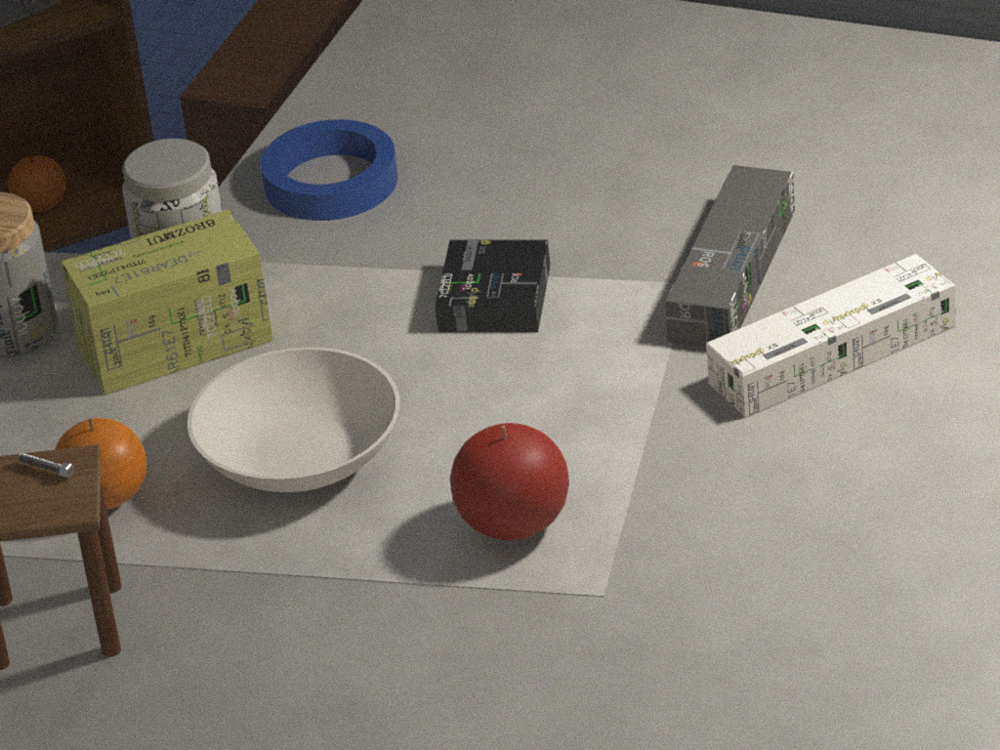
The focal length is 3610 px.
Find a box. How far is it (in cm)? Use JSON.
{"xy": [493, 286], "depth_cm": 264.3}
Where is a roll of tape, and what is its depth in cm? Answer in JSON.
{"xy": [334, 194], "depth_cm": 276.2}
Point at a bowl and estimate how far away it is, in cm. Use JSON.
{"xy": [294, 418], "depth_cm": 257.2}
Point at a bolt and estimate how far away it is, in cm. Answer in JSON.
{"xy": [48, 465], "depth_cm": 236.1}
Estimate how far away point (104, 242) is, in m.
4.404
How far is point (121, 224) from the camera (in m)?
4.422
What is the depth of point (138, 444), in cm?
249.8
